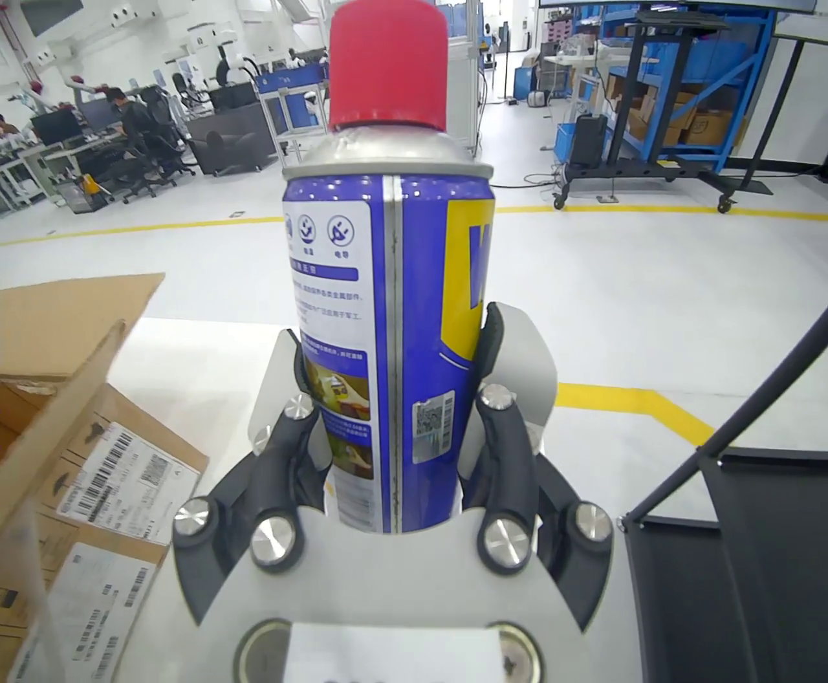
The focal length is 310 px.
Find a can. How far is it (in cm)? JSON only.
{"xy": [389, 212], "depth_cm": 7.2}
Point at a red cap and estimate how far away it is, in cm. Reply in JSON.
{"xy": [389, 48], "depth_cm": 7.3}
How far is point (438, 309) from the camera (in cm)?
8.5
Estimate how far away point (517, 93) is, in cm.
444.8
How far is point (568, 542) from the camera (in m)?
0.062
